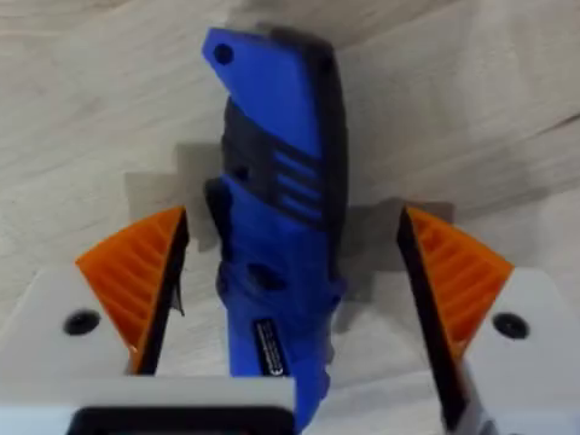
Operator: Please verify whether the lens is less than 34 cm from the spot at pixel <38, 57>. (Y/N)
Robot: Y
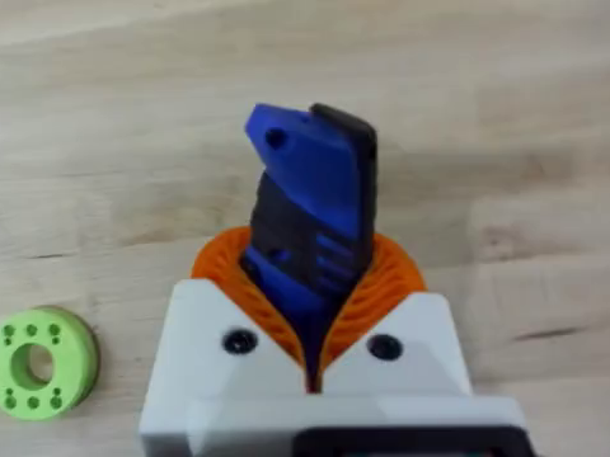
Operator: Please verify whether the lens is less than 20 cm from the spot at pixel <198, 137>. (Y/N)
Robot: N
